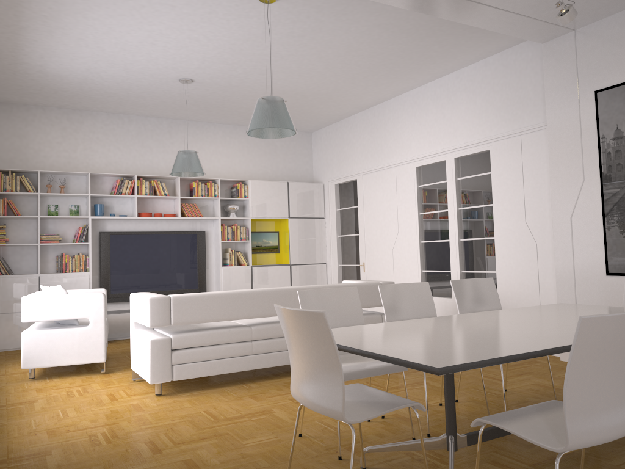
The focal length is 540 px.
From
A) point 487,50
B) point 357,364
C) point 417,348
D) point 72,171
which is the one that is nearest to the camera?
point 417,348

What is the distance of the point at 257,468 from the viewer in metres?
2.97

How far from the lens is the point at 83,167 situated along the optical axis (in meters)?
8.30

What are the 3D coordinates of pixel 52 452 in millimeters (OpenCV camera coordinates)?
(-1593, 1408, 3319)

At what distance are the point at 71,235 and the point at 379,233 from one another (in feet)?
15.3

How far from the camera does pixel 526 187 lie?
20.1 feet

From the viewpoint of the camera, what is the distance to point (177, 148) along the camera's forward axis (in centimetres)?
905

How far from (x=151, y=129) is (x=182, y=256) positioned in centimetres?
215

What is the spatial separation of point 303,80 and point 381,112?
1.70 meters

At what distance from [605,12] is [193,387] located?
5.13 meters

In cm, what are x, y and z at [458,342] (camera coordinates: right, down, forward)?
(70, 57, 258)

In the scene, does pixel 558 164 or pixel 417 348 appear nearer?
pixel 417 348

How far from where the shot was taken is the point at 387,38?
19.4 ft

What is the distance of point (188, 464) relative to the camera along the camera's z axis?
3.06 metres

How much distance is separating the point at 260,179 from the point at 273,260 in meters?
1.48

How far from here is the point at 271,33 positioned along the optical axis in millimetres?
5705

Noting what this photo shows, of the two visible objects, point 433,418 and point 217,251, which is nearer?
point 433,418

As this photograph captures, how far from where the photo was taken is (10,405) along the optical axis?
4478 mm

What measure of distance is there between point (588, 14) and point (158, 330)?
498cm

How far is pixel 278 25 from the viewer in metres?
5.51

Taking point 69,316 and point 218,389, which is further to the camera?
point 69,316

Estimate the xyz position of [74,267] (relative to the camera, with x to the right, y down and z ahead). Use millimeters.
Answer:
(-3440, 645, 7831)

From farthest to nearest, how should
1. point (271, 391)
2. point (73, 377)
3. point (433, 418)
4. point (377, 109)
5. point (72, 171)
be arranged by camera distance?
point (377, 109), point (72, 171), point (73, 377), point (271, 391), point (433, 418)
